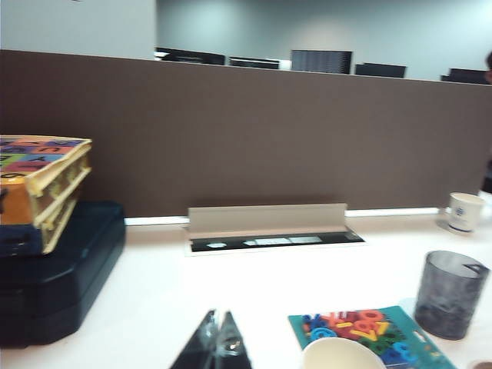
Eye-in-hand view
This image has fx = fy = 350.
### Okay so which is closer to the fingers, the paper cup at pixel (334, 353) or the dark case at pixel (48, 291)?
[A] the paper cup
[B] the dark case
A

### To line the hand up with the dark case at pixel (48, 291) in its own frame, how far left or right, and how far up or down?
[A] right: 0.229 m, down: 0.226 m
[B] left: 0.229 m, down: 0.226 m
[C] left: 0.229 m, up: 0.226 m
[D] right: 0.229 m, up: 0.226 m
B

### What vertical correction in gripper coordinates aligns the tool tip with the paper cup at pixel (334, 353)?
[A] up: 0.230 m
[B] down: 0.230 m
B

